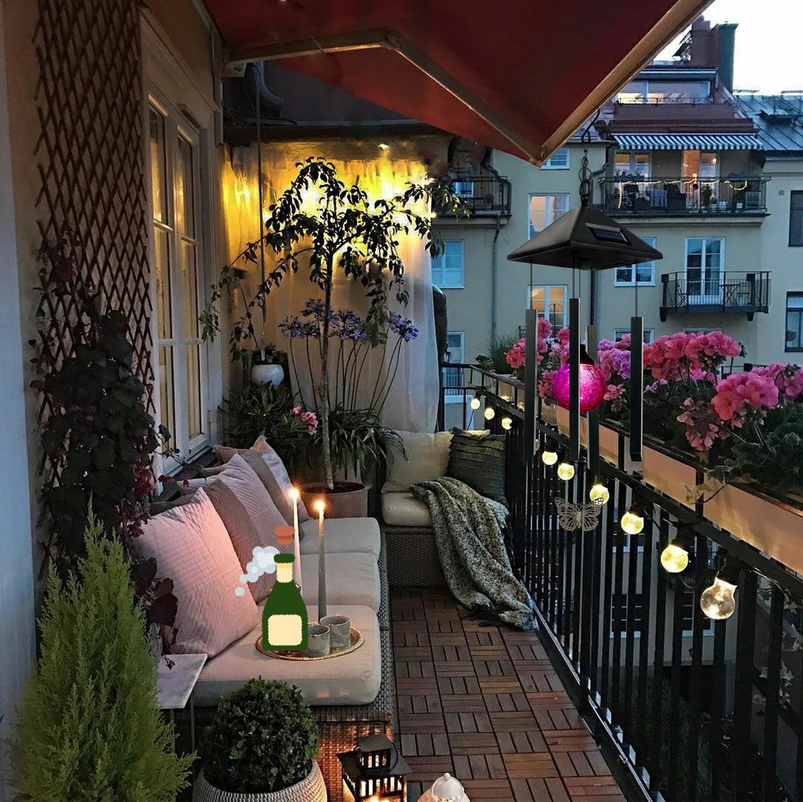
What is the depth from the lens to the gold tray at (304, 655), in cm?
205.1
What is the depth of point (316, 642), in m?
2.025
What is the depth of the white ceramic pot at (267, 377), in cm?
441.4
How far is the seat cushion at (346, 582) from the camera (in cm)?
276.6
